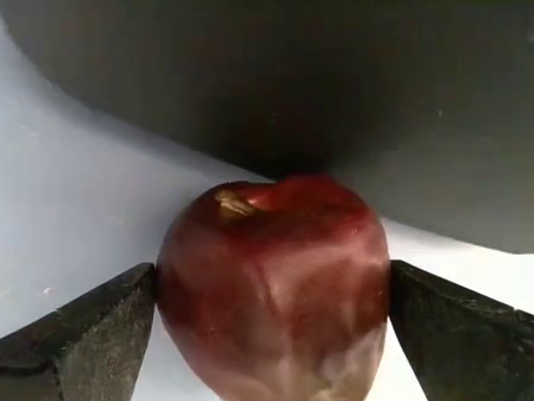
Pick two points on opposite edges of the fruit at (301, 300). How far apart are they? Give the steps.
True size ≈ 6.1 cm
Edge pixels: (157, 300), (387, 300)
Apparent size = 387 - 157 = 230 px
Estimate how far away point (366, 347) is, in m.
0.095
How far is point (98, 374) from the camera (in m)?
0.076
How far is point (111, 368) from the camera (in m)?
0.082
